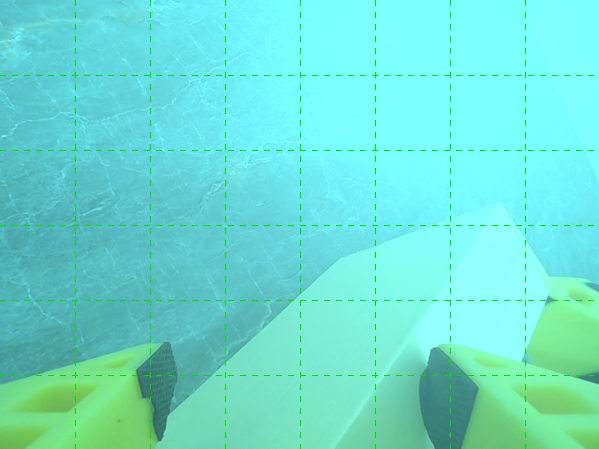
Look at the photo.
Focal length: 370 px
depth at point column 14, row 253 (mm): 138
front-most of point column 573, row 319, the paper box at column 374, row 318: paper box at column 374, row 318
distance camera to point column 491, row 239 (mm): 127
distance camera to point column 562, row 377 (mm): 70
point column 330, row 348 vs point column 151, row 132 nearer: point column 330, row 348
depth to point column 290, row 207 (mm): 213
